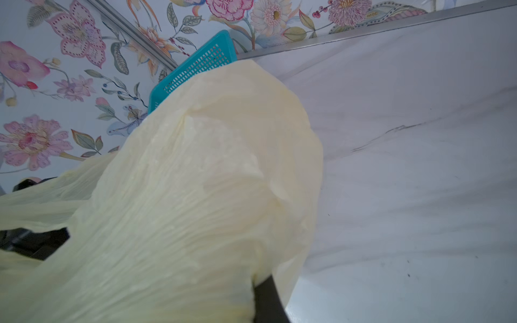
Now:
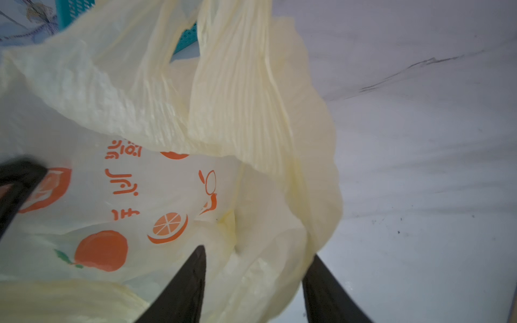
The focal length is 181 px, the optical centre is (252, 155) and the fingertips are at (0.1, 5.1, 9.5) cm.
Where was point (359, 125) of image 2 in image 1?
[356, 177]
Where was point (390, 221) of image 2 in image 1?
[399, 264]
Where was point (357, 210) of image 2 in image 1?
[367, 253]
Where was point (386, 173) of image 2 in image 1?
[386, 217]
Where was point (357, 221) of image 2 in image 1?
[369, 263]
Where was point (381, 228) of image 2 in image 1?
[392, 271]
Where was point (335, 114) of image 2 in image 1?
[334, 170]
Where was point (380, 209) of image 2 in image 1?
[387, 251]
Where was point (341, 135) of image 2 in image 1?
[343, 186]
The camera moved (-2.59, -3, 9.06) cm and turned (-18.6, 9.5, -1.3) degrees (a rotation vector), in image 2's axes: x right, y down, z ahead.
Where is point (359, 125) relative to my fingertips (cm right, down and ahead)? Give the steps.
Match in image 1: (356, 177)
Lens distortion: small
With the camera's turn undone = (356, 177) rotated by (18.6, -9.5, 1.3) degrees = (320, 120)
Shift in x = 320 - 359 = -39 px
Pixels from centre = 320 - 252 = 68 px
Depth = (focal length · move right - pixels from centre · move ahead) / shift = (181 · (-2.59) - 68 · 9.06) / (-39) = (-468.79 - 616.08) / (-39) = -1084.87 / (-39) = 27.8 cm
Right of the camera ≈ 16.6 cm
Down from the camera ≈ -4.2 cm
Offset = (right, down, depth) - fingertips = (16.6, -4.2, 27.8) - (0.1, 5.1, 9.5) = (16.5, -9.3, 18.3) cm
Between the fingers? no
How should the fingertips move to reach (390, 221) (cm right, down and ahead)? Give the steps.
Match in image 1: (399, 264)
Lens distortion: small
With the camera's turn undone = (399, 264) rotated by (18.6, -9.5, 1.3) degrees = (340, 191)
Shift in x = 340 - 390 = -50 px
Pixels from centre = 340 - 252 = 88 px
Depth = (focal length · move right - pixels from centre · move ahead) / shift = (181 · (-2.59) - 88 · 9.06) / (-50) = (-468.79 - 797.28) / (-50) = -1266.07 / (-50) = 25.3 cm
Right of the camera ≈ 19.4 cm
Down from the camera ≈ 8.8 cm
Offset = (right, down, depth) - fingertips = (19.4, 8.8, 25.3) - (0.1, 5.1, 9.5) = (19.3, 3.7, 15.8) cm
Between the fingers? no
